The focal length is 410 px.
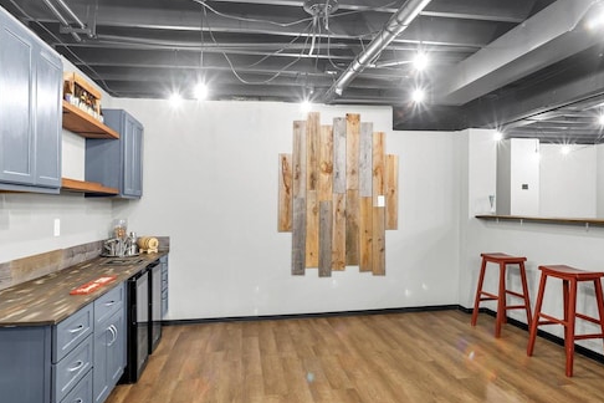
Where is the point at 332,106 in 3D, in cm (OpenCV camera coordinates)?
(39, -119, 518)

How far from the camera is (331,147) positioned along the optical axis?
5157 millimetres

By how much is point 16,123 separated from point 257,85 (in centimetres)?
305

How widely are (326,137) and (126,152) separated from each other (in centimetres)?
228

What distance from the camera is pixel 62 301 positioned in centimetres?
232

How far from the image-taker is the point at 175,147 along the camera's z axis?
491cm

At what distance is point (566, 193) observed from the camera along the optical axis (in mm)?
7706

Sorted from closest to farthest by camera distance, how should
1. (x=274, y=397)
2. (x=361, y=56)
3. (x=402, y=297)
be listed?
(x=274, y=397) < (x=361, y=56) < (x=402, y=297)

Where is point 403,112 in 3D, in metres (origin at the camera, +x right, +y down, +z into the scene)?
(1.31, -1.14, 5.24)

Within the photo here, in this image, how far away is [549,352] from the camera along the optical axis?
3.63m

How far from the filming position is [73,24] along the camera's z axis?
10.5 feet

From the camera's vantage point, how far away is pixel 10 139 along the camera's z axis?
7.06ft

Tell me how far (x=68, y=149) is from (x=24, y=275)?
121cm

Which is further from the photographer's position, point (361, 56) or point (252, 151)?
point (252, 151)

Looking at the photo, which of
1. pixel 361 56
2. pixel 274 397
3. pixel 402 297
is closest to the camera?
pixel 274 397

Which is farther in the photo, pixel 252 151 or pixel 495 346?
pixel 252 151

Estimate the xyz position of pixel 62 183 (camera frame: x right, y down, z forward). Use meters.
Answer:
(-1.58, -0.12, 2.84)

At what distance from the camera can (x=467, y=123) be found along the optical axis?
527cm

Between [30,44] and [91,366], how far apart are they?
1820 millimetres

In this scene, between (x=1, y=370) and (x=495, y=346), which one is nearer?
(x=1, y=370)

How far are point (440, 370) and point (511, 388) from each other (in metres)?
0.57

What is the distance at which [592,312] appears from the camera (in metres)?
3.47

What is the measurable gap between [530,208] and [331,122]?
3.36 meters
